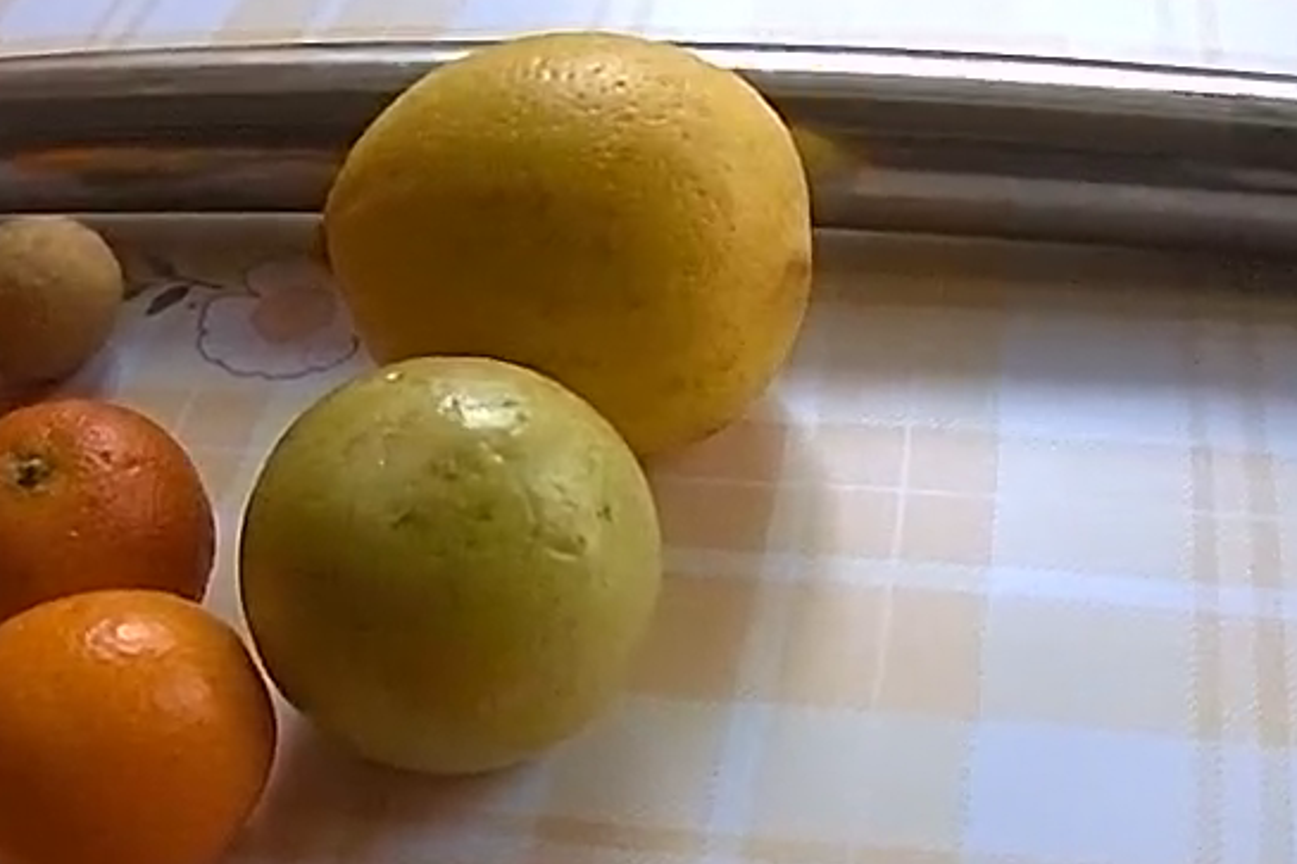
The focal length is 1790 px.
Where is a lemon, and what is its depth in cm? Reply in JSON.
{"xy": [589, 210], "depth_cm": 20.9}
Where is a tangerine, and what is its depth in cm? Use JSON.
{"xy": [60, 501], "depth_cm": 21.4}
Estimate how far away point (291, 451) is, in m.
0.198
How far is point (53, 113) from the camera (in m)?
0.282
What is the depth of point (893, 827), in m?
0.198
